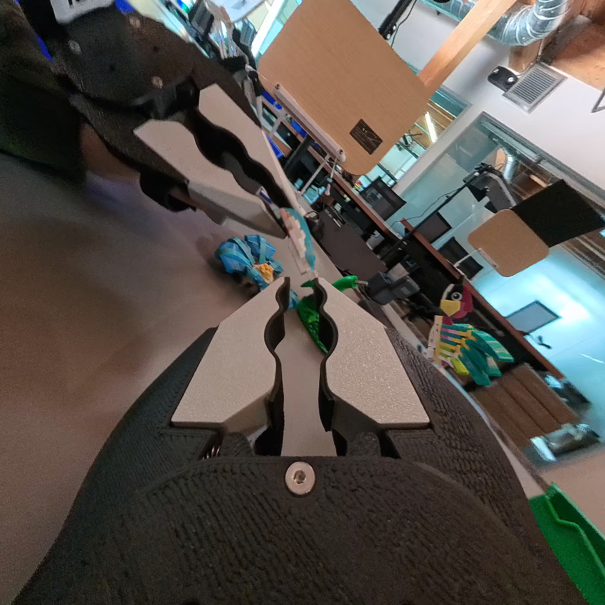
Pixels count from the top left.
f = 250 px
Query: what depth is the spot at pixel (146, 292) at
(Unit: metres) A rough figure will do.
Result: 0.19m
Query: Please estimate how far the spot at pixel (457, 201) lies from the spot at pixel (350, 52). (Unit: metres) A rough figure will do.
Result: 3.63m
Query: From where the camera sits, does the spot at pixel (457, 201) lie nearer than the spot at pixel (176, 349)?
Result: Nope
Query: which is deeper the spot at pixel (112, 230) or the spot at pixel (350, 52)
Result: The spot at pixel (350, 52)
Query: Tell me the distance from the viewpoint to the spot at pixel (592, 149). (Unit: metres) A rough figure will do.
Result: 2.71m
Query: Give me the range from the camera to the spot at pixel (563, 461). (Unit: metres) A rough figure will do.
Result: 2.86m
